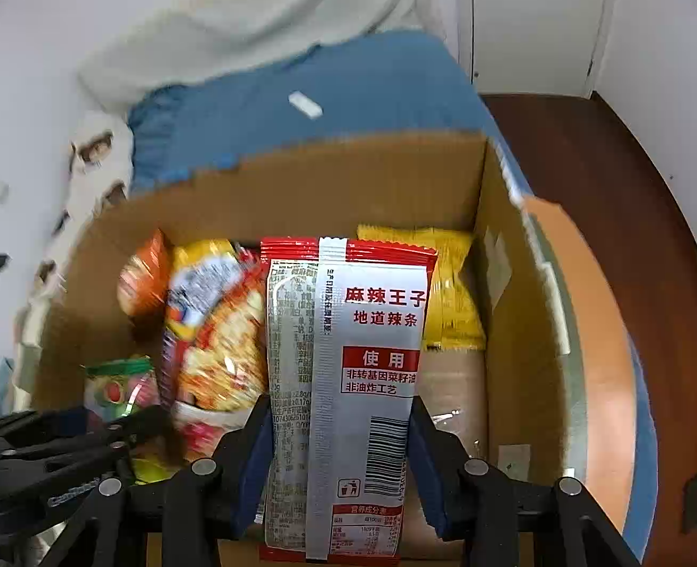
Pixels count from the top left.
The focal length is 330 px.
depth of the spot at pixel [379, 396] Approx. 9.9 cm
depth of the spot at pixel [133, 440] Approx. 12.3 cm
depth of the spot at pixel [430, 57] Approx. 87.8 cm
